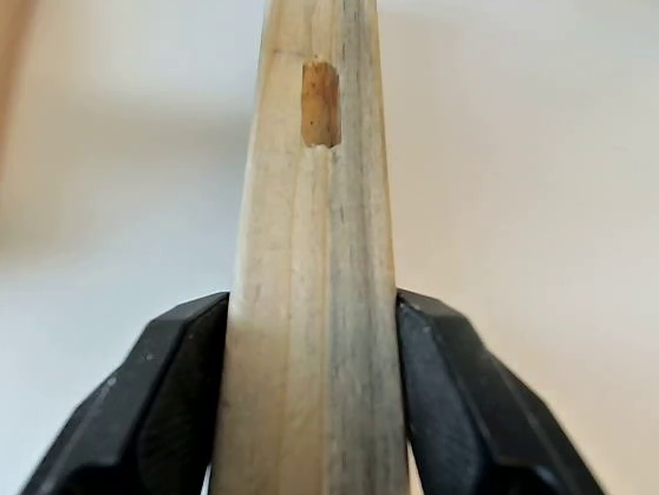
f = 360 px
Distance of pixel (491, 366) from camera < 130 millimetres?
yes
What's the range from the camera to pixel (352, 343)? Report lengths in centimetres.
I'd say 7.9 centimetres.
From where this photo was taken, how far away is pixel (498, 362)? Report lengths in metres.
0.062 metres.
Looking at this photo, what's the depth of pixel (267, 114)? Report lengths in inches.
4.2 inches or so.
